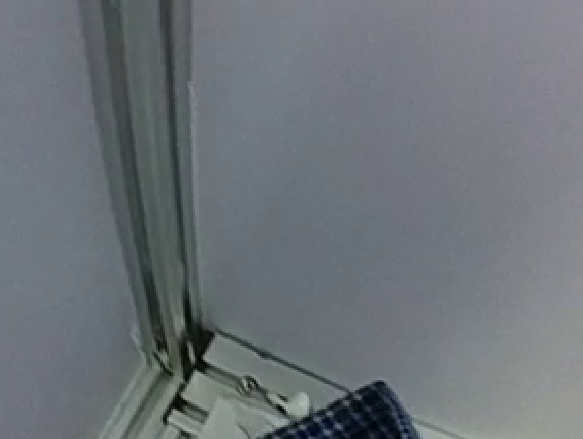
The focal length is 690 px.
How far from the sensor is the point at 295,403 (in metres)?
0.405

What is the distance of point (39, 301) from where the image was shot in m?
0.297

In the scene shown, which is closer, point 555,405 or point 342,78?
point 342,78

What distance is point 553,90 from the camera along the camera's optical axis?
0.209m

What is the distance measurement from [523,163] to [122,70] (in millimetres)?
162

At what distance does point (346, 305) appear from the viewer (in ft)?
1.151

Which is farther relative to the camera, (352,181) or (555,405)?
(555,405)

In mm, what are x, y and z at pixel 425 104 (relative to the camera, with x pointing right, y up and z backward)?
(47, 41, -239)

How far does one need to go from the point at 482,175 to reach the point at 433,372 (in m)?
0.149

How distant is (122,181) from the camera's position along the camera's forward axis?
1.053ft

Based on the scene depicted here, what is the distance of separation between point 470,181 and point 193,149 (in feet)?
0.431

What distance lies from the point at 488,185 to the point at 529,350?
0.336 feet

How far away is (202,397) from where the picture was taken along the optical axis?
1.339 feet

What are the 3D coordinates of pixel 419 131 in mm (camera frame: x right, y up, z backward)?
(47, 33, -249)

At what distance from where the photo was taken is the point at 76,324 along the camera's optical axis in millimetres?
335

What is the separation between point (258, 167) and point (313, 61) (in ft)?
0.230

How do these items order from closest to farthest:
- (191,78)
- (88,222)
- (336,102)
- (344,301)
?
(336,102), (191,78), (88,222), (344,301)

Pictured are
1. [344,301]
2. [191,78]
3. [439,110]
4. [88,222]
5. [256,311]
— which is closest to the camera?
[439,110]

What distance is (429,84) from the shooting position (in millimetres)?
232

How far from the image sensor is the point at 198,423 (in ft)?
1.297

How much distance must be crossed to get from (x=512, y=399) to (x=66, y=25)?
0.282 m

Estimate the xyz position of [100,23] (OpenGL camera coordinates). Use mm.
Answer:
(-76, 76, -256)

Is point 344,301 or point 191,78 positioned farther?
point 344,301
